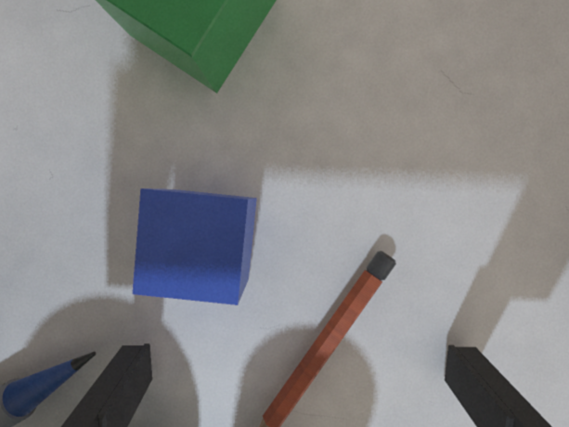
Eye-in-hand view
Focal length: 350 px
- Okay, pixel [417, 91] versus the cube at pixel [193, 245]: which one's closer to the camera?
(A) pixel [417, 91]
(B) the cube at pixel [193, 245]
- B
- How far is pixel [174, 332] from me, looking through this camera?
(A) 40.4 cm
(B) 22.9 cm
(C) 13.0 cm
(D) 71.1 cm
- C
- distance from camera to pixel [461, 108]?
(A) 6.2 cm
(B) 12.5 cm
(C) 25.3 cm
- B
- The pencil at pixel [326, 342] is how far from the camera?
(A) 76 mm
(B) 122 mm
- B
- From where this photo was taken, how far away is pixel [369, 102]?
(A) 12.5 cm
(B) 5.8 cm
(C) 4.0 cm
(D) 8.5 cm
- A
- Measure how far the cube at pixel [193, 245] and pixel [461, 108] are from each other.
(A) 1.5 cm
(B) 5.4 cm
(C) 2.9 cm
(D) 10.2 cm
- D
